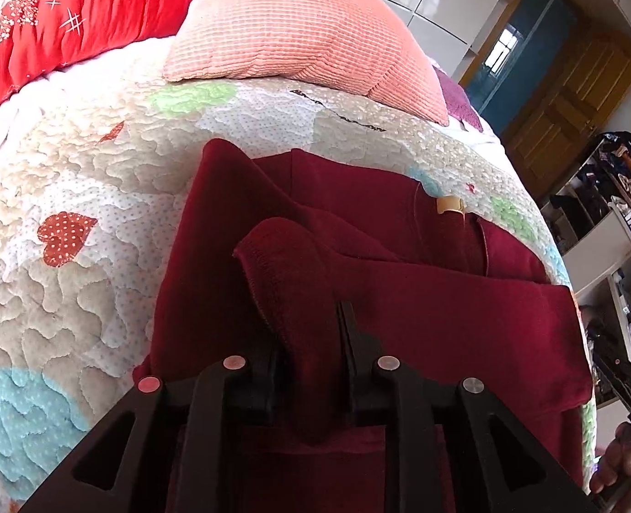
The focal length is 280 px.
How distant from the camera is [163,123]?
0.196m

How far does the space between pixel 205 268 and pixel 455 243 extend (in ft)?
0.639

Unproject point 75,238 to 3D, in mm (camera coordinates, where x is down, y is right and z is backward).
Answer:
(-9, -142, -122)

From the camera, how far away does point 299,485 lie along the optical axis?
0.090 meters

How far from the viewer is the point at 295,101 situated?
26.5 centimetres

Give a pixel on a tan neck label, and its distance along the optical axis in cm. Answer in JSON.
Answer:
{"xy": [449, 205], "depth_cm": 23.0}

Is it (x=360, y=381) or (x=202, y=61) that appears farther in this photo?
(x=202, y=61)

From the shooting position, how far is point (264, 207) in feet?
0.452

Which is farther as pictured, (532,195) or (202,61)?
(532,195)

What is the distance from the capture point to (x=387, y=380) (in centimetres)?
7.2

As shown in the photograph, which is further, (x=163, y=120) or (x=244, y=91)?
(x=244, y=91)

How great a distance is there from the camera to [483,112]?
7.531 ft

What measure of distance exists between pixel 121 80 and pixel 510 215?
515mm

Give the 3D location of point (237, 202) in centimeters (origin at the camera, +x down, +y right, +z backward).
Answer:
(-2.6, -3.8, -13.2)

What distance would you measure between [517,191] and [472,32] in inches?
64.75

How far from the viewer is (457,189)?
0.300 m

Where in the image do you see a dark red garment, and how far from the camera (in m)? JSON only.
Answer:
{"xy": [429, 287], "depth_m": 0.152}

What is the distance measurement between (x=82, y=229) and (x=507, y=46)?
3374mm

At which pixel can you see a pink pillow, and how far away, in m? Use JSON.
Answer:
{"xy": [296, 23], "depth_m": 0.221}

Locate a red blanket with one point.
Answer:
(39,23)

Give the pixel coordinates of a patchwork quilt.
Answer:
(62, 173)

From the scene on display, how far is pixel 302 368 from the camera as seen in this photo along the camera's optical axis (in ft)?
0.328
